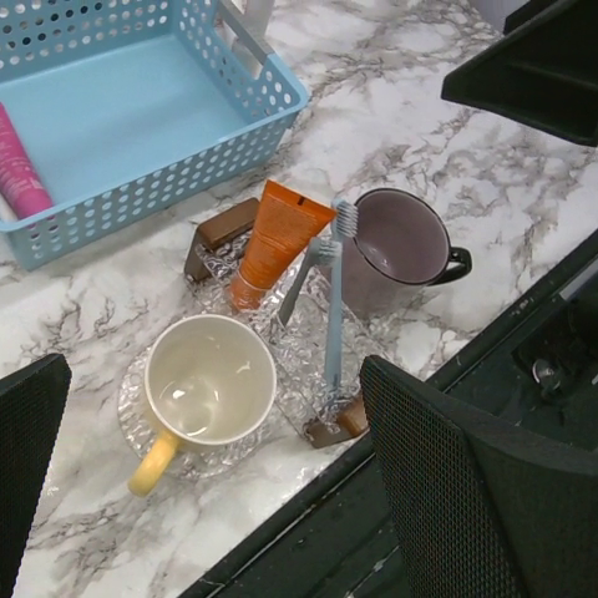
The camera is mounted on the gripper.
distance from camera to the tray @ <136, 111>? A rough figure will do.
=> Approximately 19 in.
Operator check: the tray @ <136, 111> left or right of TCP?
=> Left.
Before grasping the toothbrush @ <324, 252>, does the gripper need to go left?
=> No.
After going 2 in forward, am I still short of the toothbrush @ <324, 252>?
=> Yes.
